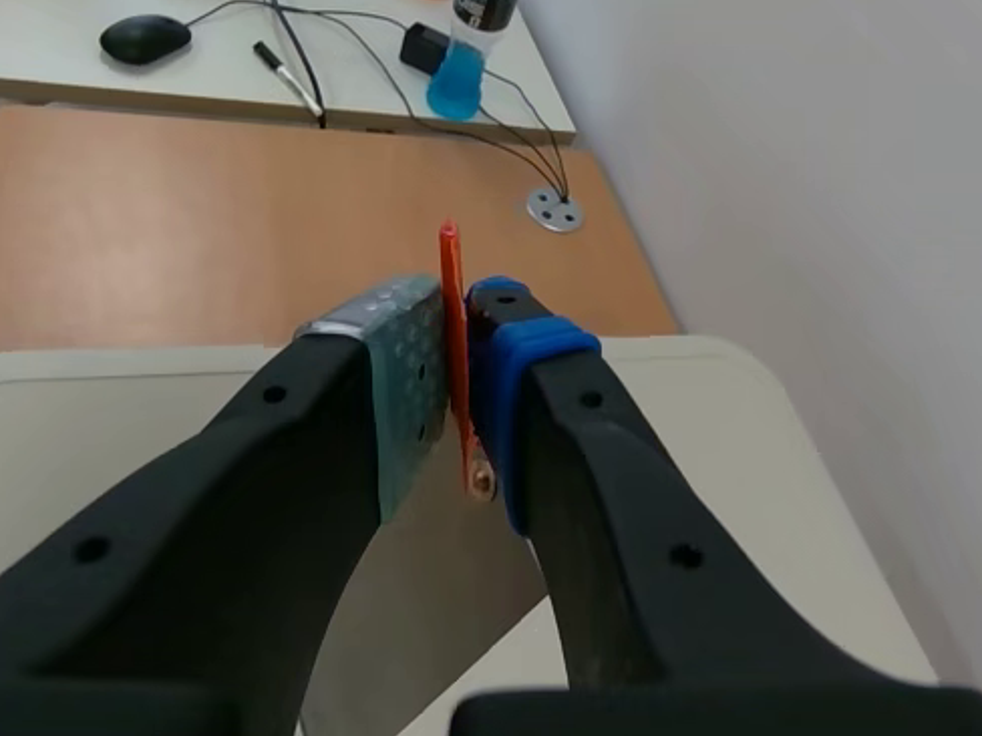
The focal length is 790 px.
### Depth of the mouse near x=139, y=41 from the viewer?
864 mm

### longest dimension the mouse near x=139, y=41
93 mm

